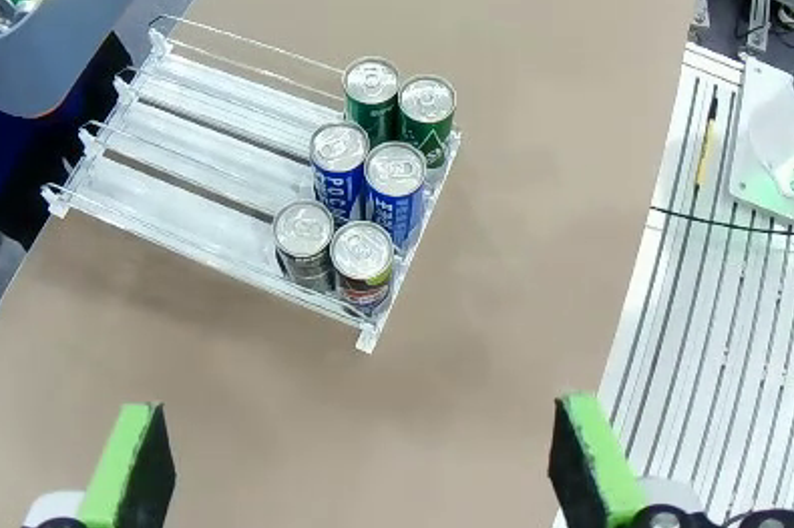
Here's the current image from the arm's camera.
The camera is 675 mm above the table.
